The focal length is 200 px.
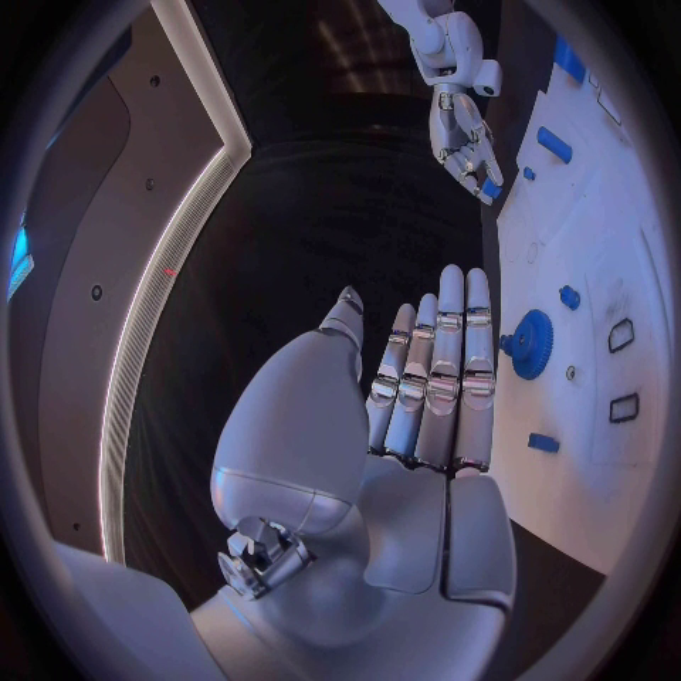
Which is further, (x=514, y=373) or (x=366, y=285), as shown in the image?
(x=366, y=285)

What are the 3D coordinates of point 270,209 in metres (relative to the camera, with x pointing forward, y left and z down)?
(0.866, 0.381, -0.549)

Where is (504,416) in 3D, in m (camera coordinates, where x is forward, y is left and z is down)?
(0.170, -0.186, 0.069)

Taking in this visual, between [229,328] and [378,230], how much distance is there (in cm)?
68.0

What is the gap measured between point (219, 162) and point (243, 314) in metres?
1.070

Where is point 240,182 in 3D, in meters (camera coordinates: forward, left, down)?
(1.046, 0.716, -0.885)

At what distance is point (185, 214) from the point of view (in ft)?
2.893

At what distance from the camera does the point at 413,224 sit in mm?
666

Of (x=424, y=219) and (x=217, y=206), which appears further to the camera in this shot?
(x=217, y=206)

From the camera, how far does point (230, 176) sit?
1.071 metres

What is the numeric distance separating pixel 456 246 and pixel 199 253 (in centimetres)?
134.2

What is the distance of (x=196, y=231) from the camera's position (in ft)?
3.213

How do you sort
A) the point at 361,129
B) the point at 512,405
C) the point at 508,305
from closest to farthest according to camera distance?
the point at 512,405, the point at 508,305, the point at 361,129

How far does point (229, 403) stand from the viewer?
0.632m

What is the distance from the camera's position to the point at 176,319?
2.704 feet

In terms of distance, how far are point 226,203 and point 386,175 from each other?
1.014 metres

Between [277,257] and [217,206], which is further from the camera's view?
[217,206]

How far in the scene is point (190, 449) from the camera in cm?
61.5

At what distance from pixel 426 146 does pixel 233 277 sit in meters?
1.138

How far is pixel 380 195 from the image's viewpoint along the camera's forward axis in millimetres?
736

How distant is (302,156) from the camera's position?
3.117 feet

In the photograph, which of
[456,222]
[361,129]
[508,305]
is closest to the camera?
[508,305]

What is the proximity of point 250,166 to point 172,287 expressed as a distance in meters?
0.867
